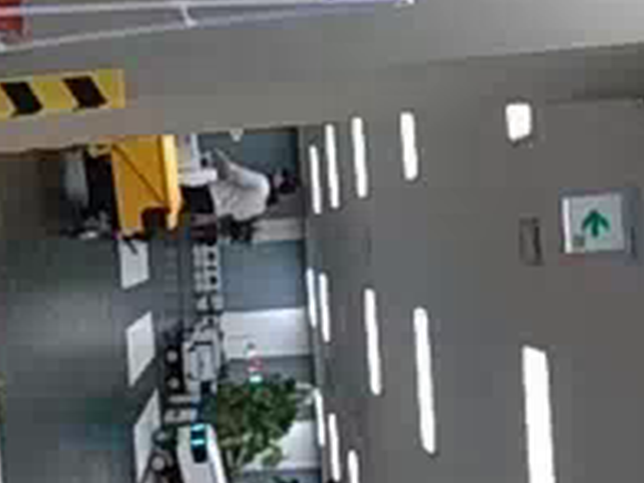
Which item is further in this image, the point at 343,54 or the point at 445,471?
the point at 445,471

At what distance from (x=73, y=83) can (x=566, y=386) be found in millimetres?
2888

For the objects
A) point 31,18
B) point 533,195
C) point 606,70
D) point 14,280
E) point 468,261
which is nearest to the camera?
point 31,18

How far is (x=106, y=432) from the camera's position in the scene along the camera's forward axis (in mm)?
5154

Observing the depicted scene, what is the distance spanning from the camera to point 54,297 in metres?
4.01

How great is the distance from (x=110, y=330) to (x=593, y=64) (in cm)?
439.7

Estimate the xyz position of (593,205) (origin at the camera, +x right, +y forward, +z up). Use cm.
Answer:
(104.2, 308.0, 14.0)

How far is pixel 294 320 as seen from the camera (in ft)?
32.21

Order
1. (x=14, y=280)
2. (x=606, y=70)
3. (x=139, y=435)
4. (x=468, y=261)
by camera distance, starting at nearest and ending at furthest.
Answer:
(x=606, y=70) < (x=14, y=280) < (x=468, y=261) < (x=139, y=435)

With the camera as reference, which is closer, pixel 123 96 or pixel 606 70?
pixel 123 96

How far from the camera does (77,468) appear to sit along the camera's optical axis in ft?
13.78

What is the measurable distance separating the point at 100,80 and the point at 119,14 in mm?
189

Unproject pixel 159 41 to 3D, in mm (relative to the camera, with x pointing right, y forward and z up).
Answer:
(-459, 1973, 566)

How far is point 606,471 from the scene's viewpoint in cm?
346.6

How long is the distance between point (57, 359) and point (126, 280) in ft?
8.66

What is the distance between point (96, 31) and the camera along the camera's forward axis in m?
1.92

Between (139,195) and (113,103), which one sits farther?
(139,195)

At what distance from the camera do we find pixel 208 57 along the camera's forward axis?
1996 mm

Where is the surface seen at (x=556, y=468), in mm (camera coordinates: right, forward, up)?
(1190, 3966, -1184)

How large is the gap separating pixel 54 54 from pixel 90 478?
348.1 centimetres

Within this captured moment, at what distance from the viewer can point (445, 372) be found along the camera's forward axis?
5.93 m

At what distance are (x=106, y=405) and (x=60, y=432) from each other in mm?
1319

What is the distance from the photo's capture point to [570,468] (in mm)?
3827
